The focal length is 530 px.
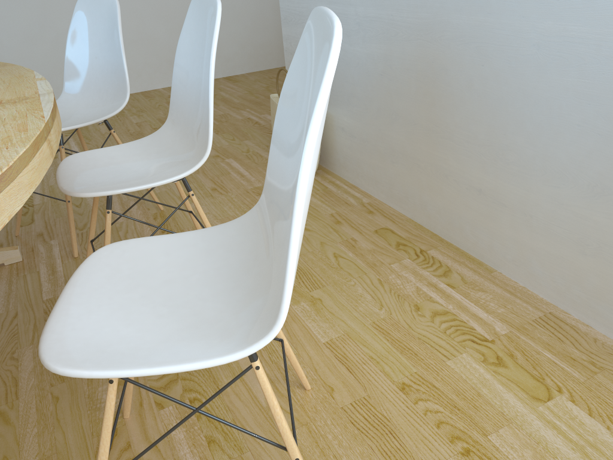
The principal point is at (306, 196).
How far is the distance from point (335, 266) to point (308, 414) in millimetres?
639

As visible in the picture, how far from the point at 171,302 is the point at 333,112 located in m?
1.65

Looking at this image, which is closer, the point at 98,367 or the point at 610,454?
the point at 98,367

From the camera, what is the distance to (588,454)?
1082 millimetres

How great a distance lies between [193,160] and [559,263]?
1059 mm

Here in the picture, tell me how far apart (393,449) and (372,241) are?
898mm

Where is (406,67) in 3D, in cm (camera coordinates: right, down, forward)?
(35, -45, 186)

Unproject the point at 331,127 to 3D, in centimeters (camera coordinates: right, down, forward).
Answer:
(12, -32, 247)

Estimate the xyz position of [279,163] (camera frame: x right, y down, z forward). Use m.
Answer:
(-0.05, -0.06, 0.99)

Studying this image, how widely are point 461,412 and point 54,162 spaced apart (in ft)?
8.81

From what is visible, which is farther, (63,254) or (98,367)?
(63,254)

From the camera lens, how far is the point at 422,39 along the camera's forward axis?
174cm

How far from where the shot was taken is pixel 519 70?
56.0 inches

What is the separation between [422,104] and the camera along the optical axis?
1831 millimetres

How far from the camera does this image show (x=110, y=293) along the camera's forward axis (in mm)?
934

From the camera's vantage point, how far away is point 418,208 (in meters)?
2.01

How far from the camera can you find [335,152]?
251 centimetres

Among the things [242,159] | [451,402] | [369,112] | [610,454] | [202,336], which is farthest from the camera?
[242,159]

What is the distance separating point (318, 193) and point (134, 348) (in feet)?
5.35

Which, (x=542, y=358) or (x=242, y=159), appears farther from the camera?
(x=242, y=159)

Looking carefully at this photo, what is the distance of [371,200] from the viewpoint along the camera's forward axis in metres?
2.25

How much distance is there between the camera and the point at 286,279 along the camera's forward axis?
692 mm

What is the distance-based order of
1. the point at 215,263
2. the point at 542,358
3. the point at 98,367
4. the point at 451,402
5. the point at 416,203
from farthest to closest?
the point at 416,203 > the point at 542,358 > the point at 451,402 > the point at 215,263 > the point at 98,367
